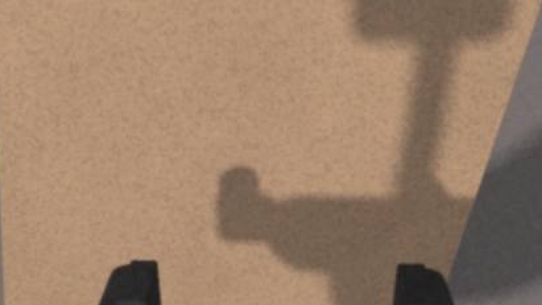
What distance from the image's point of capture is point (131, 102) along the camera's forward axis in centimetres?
25.3

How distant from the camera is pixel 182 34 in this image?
23.9cm

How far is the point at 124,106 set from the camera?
254mm

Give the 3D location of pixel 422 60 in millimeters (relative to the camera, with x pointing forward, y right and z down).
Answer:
(242, 59, -36)

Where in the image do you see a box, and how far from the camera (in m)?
[252, 97], 0.251 m

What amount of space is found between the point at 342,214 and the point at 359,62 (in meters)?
0.071

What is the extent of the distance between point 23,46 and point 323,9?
0.119 metres

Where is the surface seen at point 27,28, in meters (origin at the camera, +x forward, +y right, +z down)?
(0.239, -0.095, -0.048)

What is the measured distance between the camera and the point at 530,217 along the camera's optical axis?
0.343 metres

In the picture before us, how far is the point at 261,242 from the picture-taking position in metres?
0.284

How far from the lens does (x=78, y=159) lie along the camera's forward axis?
0.873ft

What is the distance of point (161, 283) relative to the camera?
297mm

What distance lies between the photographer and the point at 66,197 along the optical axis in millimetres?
275
